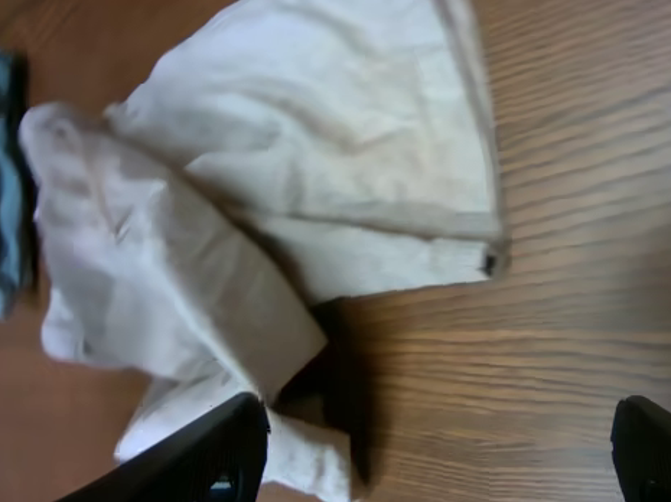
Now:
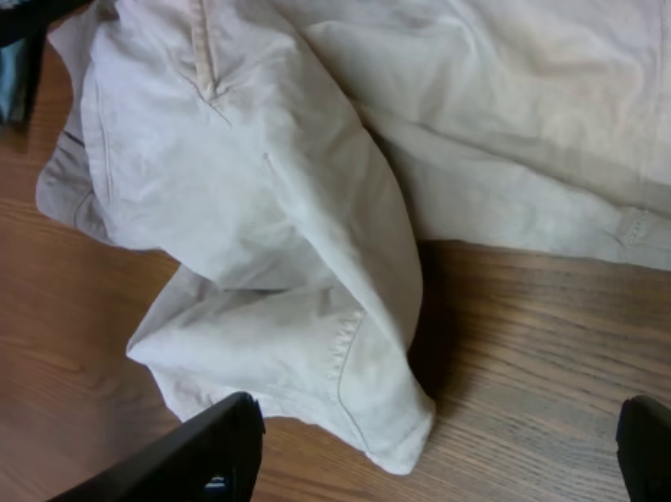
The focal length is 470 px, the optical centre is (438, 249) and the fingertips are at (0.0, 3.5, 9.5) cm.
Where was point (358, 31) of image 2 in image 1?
[226, 155]
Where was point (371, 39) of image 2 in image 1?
[237, 159]
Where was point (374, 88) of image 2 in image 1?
[252, 195]
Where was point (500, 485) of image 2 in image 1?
[436, 498]
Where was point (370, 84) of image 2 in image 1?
[248, 192]
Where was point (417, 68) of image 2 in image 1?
[273, 171]
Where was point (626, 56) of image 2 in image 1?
[408, 123]
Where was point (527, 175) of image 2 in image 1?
[361, 233]
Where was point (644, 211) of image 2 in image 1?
[446, 239]
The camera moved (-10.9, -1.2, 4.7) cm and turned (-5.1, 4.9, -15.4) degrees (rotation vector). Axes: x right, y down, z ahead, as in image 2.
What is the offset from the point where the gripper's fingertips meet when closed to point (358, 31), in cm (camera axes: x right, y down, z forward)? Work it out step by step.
Match in image 1: (226, 155)
Lens distortion: small
Without the rotation = (226, 155) rotated by (5.1, -4.9, 15.4) degrees = (211, 43)
Disparity in x = 211 − 358 = -147 px
Pixels from centre = 211 − 438 = -227 px
Depth = (focal length × move right − pixels from centre × move ahead) / disparity = (470 × (-10.9) − (-227) × 4.7) / (-147) = (-5123 − (-1066.9)) / (-147) = -4056.1 / (-147) = 27.6 cm
Right of the camera = (x − centre x) × depth / focal length = (358 − 438) × 27.6 / 470 = -4.7 cm
Down from the camera = (y − centre y) × depth / focal length = (31 − 249) × 27.6 / 470 = -12.8 cm
Offset = (right, down, depth) − fingertips = (-4.7, -12.8, 27.6) − (0.0, 3.5, 9.5) = (-4.7, -16.3, 18.1) cm
Is that point where the fingertips would close? no
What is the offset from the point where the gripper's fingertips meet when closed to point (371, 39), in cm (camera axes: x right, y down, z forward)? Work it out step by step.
Match in image 1: (237, 159)
Lens distortion: small
Without the rotation = (237, 159) rotated by (5.1, -4.9, 15.4) degrees = (221, 51)
Disparity in x = 221 − 371 = -150 px
Pixels from centre = 221 − 438 = -217 px
Depth = (focal length × move right − pixels from centre × move ahead) / disparity = (470 × (-10.9) − (-217) × 4.7) / (-150) = (-5123 − (-1019.9)) / (-150) = -4103.1 / (-150) = 27.4 cm
Right of the camera = (x − centre x) × depth / focal length = (371 − 438) × 27.4 / 470 = -3.9 cm
Down from the camera = (y − centre y) × depth / focal length = (39 − 249) × 27.4 / 470 = -12.2 cm
Offset = (right, down, depth) − fingertips = (-3.9, -12.2, 27.4) − (0.0, 3.5, 9.5) = (-3.9, -15.7, 17.9) cm
Is that point where the fingertips would close? no
